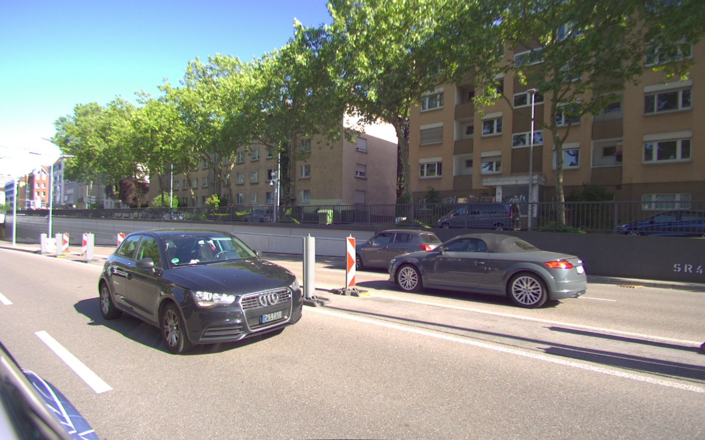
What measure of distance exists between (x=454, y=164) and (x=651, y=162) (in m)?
12.1

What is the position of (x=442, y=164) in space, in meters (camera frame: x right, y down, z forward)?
(7.70, -4.25, 29.49)

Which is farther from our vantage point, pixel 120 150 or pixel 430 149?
pixel 120 150

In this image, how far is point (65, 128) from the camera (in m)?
56.1

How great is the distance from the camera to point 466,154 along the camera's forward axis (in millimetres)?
28261

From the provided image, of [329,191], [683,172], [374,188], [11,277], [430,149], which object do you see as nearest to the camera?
[11,277]

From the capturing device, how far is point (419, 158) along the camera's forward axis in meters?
31.0

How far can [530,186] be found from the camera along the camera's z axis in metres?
23.2

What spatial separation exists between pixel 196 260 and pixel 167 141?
3929cm

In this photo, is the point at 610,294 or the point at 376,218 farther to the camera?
the point at 376,218

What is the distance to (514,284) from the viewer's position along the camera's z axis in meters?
6.74

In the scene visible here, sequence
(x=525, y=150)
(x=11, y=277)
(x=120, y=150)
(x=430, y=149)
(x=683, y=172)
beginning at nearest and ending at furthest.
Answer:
(x=11, y=277) → (x=683, y=172) → (x=525, y=150) → (x=430, y=149) → (x=120, y=150)

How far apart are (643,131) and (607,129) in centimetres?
173

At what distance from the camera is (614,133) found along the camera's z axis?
868 inches

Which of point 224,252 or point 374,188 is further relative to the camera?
point 374,188

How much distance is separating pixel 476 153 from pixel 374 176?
1480 centimetres

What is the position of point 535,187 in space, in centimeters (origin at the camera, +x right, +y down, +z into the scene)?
(1188, -190, 2306)

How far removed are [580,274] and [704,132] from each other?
20739 mm

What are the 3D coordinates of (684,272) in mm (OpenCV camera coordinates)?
(9182, 1421, 9967)

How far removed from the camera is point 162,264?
513cm

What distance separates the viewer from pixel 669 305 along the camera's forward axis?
7266 mm

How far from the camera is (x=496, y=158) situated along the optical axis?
26.8 m

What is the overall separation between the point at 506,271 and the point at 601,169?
804 inches
